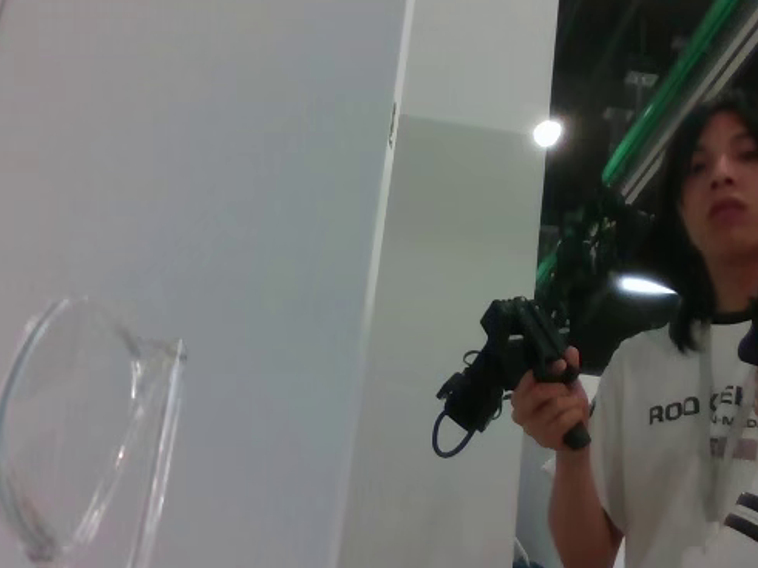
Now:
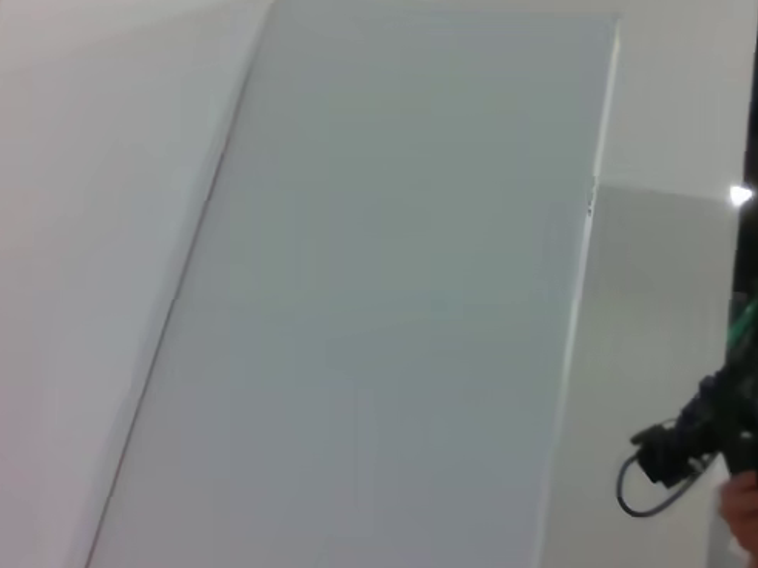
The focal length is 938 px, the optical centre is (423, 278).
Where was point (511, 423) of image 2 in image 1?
[313, 365]
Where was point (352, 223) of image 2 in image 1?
[133, 154]
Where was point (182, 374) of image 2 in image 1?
out of view
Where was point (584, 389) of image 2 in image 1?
[401, 326]
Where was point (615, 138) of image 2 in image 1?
[426, 72]
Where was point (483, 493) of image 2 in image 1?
[284, 438]
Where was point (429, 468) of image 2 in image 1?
[226, 416]
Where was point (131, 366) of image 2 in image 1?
out of view
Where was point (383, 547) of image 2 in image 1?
[176, 503]
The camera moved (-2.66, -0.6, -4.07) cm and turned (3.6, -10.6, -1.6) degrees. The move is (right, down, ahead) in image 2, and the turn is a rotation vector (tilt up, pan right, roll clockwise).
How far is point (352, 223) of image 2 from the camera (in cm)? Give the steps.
In image 1: (133, 154)
Lens distortion: small
Corrected for the turn = (133, 154) rotated by (-3.6, 10.6, 1.6) degrees = (319, 212)
Disparity in x = 319 − 352 = -33 px
Pixels from centre = 319 − 423 = -104 px
Depth = (focal length × move right − pixels from centre × move ahead) / disparity = (938 × (-2.66) − (-104) × (-4.07)) / (-33) = (-2495.08 − 423.28) / (-33) = -2918.36 / (-33) = 88.4 cm
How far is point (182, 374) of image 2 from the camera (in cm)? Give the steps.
In image 1: out of view, so can't triangulate
Depth ≈ 84.4 cm
